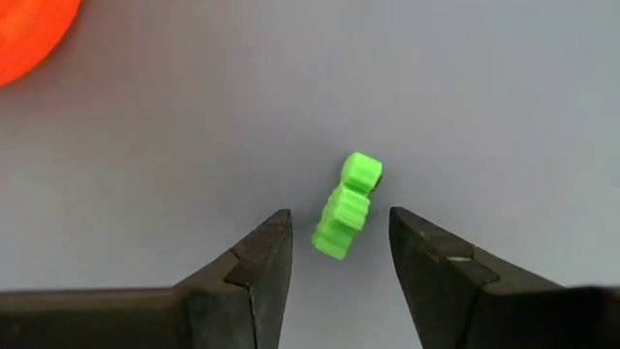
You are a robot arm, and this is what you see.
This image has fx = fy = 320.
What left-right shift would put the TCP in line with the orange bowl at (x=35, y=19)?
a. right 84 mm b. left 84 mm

b

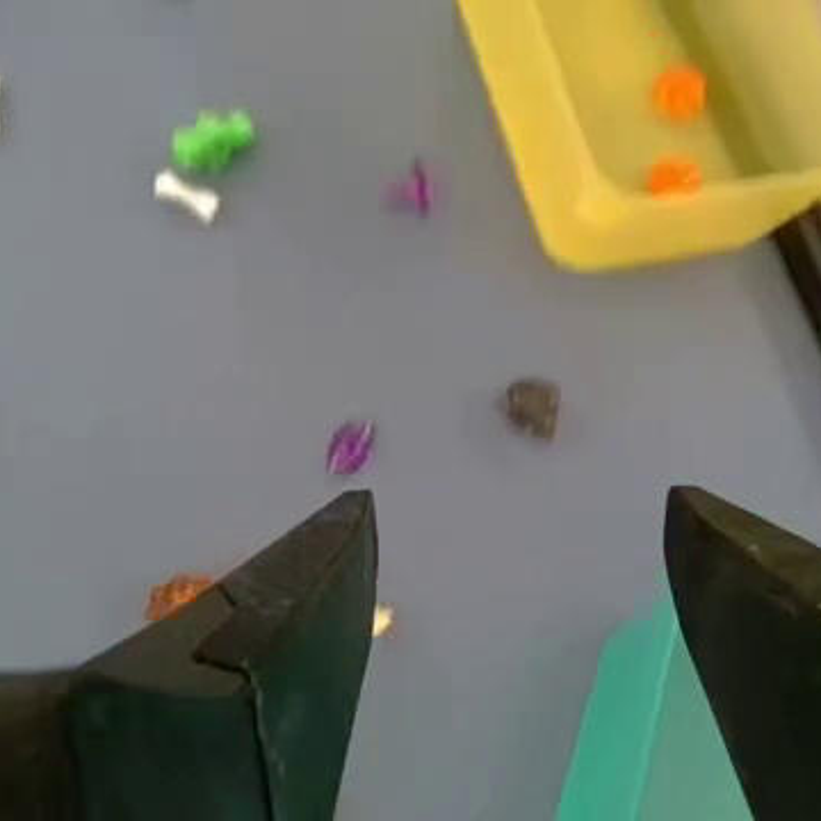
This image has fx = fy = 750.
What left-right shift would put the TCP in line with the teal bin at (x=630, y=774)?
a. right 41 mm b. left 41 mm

a

